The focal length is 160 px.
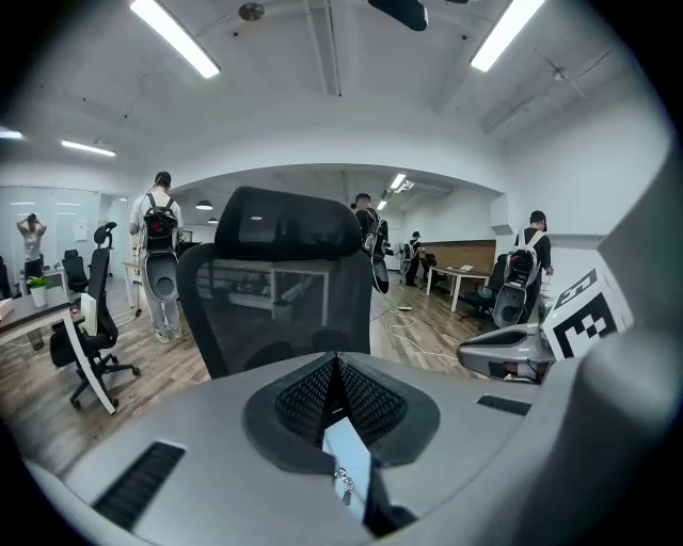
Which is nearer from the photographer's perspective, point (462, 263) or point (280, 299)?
point (280, 299)

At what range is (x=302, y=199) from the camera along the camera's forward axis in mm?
395

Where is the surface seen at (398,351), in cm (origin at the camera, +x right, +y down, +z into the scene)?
(63.5, 82.6, 154.6)

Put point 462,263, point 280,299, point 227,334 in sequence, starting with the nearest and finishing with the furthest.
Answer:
point 227,334
point 280,299
point 462,263

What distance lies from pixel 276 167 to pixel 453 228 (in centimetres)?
414.0

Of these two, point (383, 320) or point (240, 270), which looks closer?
point (240, 270)

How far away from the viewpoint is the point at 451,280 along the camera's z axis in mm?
3617

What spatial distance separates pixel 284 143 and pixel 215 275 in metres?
2.54

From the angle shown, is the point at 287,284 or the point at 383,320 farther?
the point at 383,320

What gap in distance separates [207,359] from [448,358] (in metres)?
1.91

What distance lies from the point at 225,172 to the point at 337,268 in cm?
286.2

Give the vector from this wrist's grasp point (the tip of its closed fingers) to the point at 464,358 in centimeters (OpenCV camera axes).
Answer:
(15.1, 5.4, 4.8)

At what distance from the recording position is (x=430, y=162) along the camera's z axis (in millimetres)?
1778

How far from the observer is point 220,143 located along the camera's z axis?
192.5 cm

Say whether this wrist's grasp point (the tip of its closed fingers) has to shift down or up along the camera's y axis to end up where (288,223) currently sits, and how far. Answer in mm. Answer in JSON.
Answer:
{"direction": "up", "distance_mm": 171}

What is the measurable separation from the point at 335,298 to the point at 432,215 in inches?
209.57

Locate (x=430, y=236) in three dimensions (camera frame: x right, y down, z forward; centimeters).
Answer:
(292.0, -118.4, 463.1)

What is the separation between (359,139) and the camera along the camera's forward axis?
1.82 meters

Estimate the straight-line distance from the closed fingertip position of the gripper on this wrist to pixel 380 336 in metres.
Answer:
1.96

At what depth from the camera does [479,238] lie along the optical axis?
8.666 ft

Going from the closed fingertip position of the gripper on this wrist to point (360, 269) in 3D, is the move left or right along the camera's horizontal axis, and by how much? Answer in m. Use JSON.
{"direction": "right", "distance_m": 0.060}

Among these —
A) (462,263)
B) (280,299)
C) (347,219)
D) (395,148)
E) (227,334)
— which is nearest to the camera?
(227,334)

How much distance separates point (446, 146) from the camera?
1.71 m

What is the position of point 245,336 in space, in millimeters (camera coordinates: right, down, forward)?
(-200, 137, 308)

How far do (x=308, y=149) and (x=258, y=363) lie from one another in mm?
2491

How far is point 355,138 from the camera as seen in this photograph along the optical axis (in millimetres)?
1817

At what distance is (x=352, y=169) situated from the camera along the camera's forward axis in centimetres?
202.5
